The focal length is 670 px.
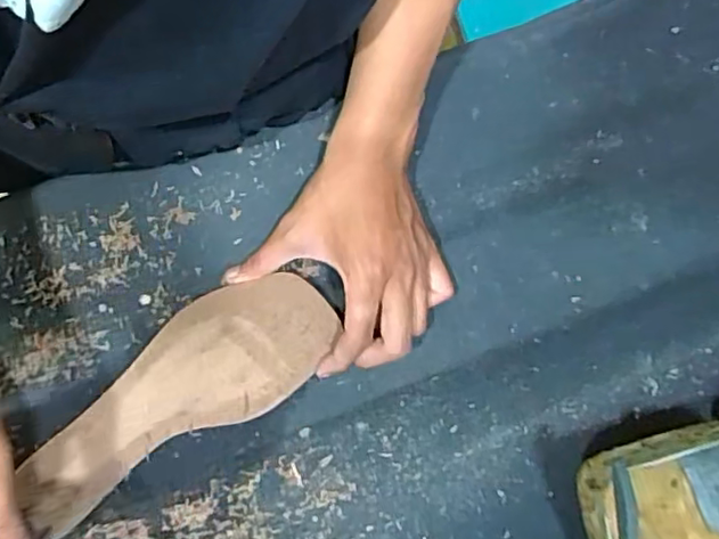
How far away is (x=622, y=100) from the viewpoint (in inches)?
20.12

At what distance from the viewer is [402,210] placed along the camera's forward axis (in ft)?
1.457

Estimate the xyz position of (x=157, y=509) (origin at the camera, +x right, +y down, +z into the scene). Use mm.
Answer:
(-138, 159, 458)

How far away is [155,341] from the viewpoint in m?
0.450

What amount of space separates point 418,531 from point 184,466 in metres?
0.167

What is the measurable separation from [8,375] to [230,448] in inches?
6.31

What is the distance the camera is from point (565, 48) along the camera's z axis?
1.661 feet

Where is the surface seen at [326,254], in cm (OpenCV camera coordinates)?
(-2.3, -1.1, 43.0)

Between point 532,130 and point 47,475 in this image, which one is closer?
point 47,475

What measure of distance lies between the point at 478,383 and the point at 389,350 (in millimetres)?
96

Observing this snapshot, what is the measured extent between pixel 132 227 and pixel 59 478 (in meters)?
0.170

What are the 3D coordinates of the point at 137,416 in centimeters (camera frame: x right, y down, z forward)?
(-14.6, 9.4, 43.6)

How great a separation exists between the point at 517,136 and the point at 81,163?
12.39 inches

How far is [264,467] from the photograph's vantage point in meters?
0.469

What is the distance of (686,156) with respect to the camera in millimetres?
510

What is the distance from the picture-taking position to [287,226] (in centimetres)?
44.4

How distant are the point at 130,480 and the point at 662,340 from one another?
15.48 inches

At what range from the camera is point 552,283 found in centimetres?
49.0

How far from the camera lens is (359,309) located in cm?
42.3

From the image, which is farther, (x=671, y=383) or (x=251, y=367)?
(x=671, y=383)

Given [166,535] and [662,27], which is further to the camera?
[662,27]
